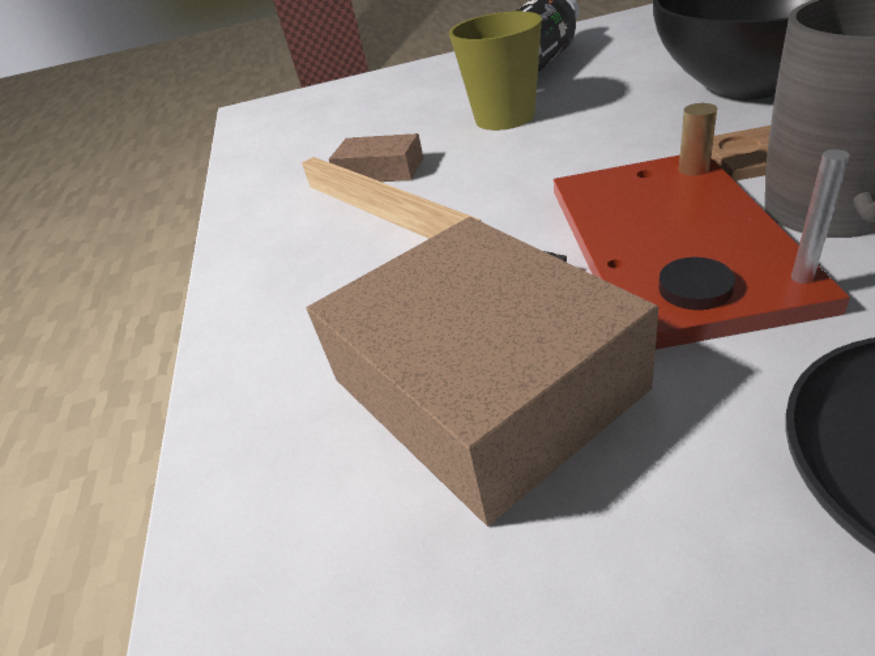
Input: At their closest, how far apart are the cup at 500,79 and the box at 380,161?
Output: 2.7 inches
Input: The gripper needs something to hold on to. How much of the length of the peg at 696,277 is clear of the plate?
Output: 0.3 inches
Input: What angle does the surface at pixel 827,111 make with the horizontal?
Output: 89 degrees
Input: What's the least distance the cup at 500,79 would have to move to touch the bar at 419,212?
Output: 5.7 inches
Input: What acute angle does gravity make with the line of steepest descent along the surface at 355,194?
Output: 0 degrees
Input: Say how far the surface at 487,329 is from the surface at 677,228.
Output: 7.0 inches
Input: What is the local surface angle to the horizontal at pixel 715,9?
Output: 61 degrees
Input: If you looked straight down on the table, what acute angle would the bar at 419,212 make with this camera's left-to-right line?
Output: 48 degrees
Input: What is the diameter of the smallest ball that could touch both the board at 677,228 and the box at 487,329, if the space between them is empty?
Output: 0.5 inches
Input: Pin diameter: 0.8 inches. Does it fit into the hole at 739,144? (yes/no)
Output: Yes
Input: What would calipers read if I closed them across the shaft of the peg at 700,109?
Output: 0.8 inches
